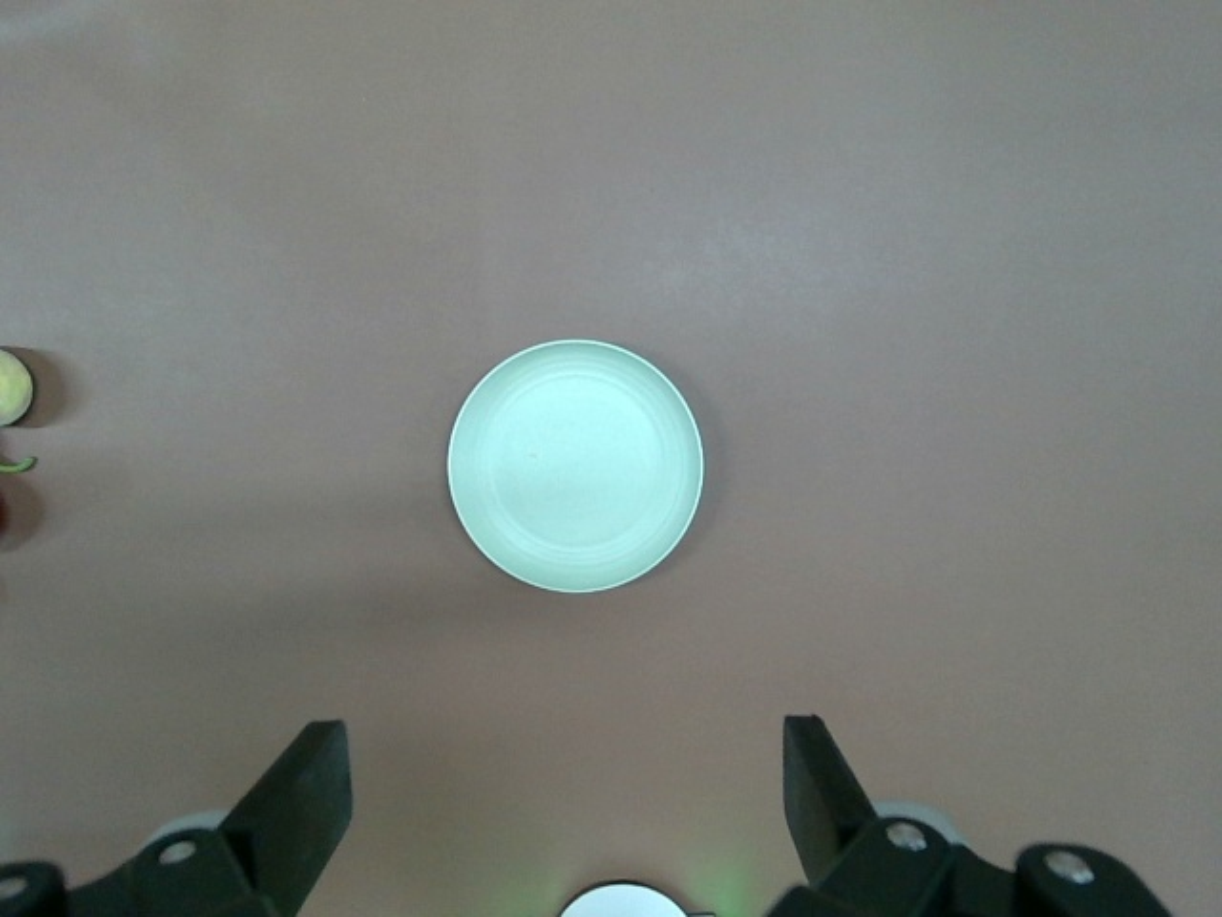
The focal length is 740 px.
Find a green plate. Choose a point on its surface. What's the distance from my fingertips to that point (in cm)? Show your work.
Where the fingertips would meet: at (566, 730), depth ≈ 16.4 cm
Green plate: at (575, 465), depth ≈ 66.2 cm
Ahead = object depth - fingertip depth = 66.2 - 16.4 = 49.8 cm
Right of the fingertips ≈ -2.5 cm
Down from the fingertips ≈ -5.7 cm
Total distance = √(ahead² + right² + down²) = √(49.8² + (-2.5)² + (-5.7)²) = 50.2 cm
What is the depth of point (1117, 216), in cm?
62.9
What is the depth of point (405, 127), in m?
0.632
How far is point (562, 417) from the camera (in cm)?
65.7
